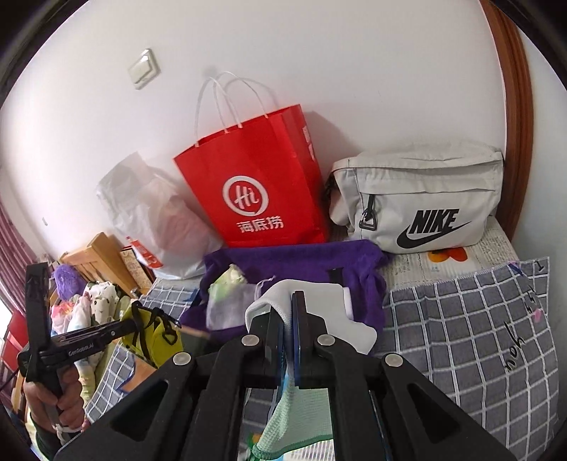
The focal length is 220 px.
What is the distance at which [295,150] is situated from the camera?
312mm

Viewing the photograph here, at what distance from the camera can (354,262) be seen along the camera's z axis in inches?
14.71

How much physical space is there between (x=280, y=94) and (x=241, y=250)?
13.22 inches

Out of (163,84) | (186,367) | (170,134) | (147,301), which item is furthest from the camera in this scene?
(147,301)

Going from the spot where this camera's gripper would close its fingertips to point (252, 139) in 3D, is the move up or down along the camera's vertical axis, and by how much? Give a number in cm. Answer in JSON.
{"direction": "up", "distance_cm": 19.3}

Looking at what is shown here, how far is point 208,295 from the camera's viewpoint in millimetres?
414

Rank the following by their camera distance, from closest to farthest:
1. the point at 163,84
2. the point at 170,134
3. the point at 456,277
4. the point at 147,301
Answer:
the point at 456,277
the point at 163,84
the point at 170,134
the point at 147,301

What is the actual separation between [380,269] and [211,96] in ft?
1.56

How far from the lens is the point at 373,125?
358mm

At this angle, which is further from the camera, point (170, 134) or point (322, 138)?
point (170, 134)

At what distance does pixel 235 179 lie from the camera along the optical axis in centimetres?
35.9

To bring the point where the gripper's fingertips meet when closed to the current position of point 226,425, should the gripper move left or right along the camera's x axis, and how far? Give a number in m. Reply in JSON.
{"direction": "left", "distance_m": 0.016}

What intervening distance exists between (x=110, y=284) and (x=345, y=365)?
1455 mm

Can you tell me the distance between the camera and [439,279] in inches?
11.75

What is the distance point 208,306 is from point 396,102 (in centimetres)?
52.8

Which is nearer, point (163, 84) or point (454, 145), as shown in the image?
point (454, 145)

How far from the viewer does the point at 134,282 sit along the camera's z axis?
86.2cm

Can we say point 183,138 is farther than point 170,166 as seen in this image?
No

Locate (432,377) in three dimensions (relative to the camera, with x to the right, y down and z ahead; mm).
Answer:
(182, 171, 191)

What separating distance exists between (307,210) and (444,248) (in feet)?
0.89

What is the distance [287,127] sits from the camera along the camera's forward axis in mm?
290

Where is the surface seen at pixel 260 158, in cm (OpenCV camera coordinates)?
(-4.2, -13.0, 32.5)

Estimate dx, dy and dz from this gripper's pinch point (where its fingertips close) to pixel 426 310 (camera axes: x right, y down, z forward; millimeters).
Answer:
(206, 67, 139)

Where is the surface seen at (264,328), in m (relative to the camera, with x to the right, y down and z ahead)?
(-0.010, 0.036, 0.086)

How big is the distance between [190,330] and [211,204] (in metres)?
0.24

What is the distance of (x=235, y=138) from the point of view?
30.9cm

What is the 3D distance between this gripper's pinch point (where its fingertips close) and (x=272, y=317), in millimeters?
37
